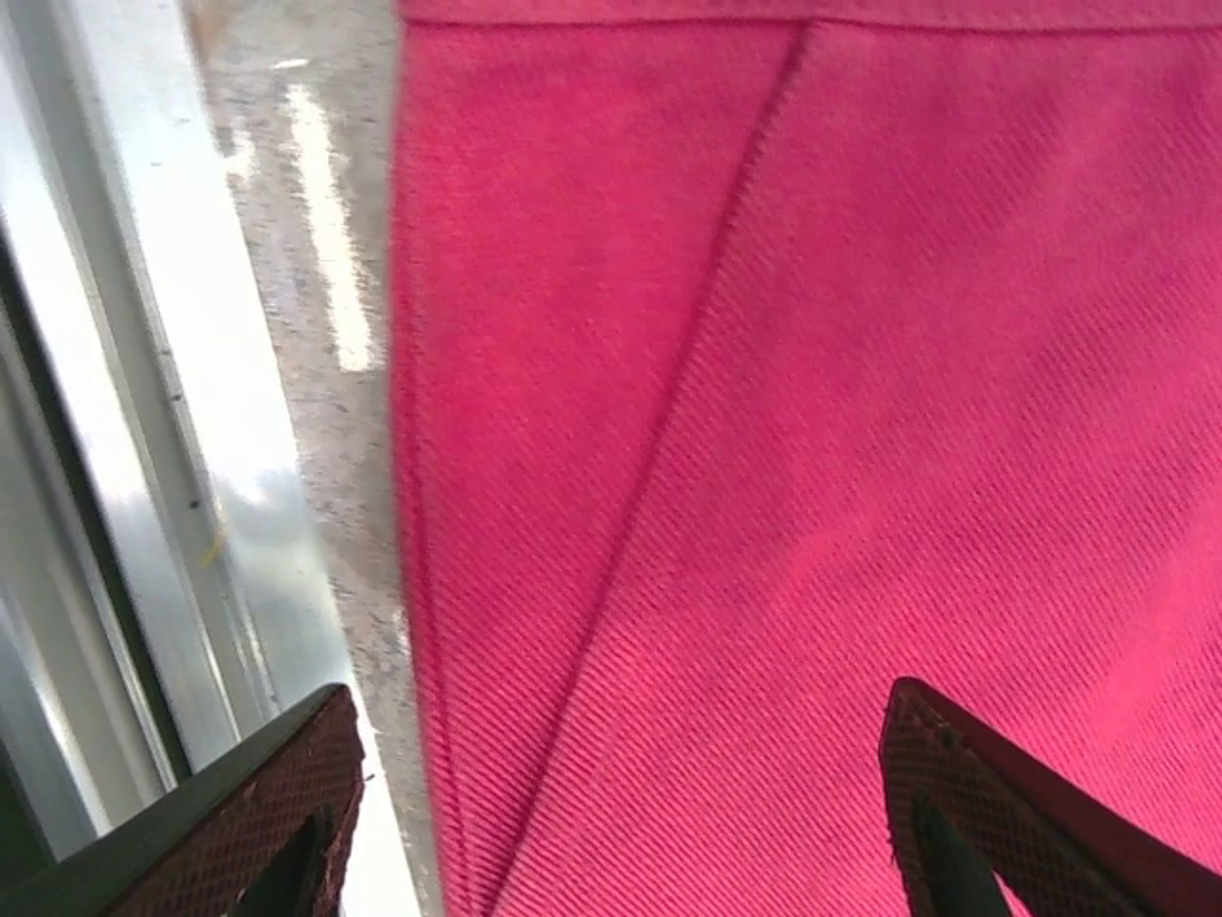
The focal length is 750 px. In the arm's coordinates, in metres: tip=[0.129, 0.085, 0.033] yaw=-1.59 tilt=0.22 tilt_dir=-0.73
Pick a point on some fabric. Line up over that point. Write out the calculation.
Fabric: at (821, 440)
Going straight down, the gripper lands at: (596, 622)
Offset right in the image ≈ 0.036 m
Offset up in the image ≈ 0.028 m
Image right, in the arm's axes = (cos(yaw), sin(yaw)) = (cos(-1.59), sin(-1.59)) = (-0.019, -1.000)
Image up, in the arm's axes = (-sin(yaw), cos(yaw)) = (1.000, -0.019)
Move = offset right × image right + offset up × image up = 0.036 × (-0.019, -1.000) + 0.028 × (1.000, -0.019) = (0.027, -0.037) m
Target = tip + move = (0.129, 0.085) + (0.027, -0.037) = (0.156, 0.048) m
Distance to move = √(0.027² + (-0.037)²) = 0.046 m
Lined up before moving (within 0.02 m)? 0.046 ≥ 0.02, so no
